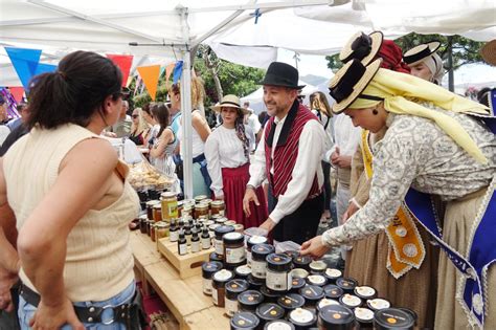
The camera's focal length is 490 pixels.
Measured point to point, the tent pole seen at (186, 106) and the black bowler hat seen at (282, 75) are 3.2 feet apart.
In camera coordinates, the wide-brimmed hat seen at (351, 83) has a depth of 6.4 feet.
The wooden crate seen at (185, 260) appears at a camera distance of 7.6 feet.
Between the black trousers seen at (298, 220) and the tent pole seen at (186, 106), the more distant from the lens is the tent pole.
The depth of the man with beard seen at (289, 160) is 9.3 feet.
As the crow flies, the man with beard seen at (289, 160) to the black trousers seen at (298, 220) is 1.2 feet.
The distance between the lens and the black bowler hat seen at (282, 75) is 9.2 feet.
